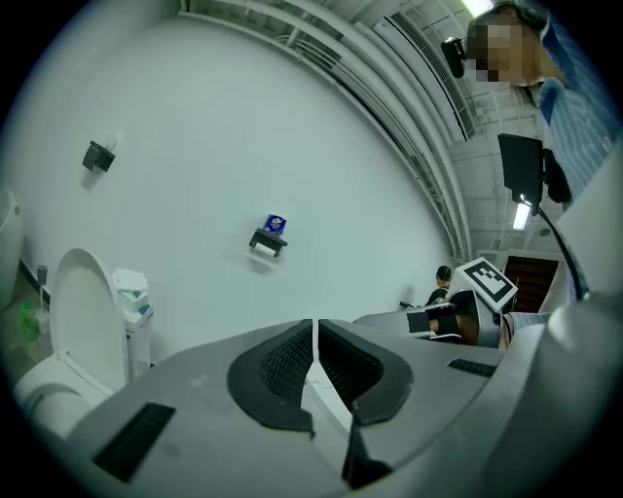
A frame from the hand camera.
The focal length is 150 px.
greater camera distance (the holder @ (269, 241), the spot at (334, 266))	The spot at (334, 266)
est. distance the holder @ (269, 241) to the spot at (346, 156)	87 centimeters
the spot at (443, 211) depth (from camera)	183 centimeters
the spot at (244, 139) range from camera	67 centimeters
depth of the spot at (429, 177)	145 centimeters
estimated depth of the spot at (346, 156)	101 centimeters
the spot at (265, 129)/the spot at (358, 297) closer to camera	The spot at (265, 129)
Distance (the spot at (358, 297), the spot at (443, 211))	204 centimeters
